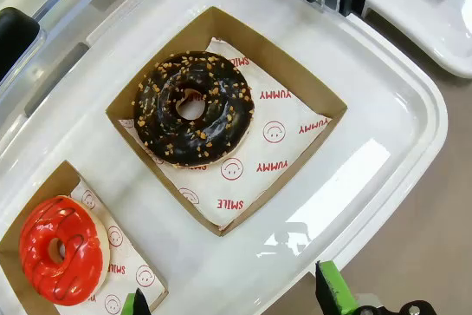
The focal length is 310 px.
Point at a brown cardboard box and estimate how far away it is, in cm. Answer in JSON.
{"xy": [214, 22], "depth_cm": 25.9}
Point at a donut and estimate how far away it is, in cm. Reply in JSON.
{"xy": [185, 142], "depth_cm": 22.7}
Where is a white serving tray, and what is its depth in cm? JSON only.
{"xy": [224, 279], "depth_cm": 23.5}
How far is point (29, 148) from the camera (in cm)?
29.4
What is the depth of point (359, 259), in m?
0.219
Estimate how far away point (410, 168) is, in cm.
20.3
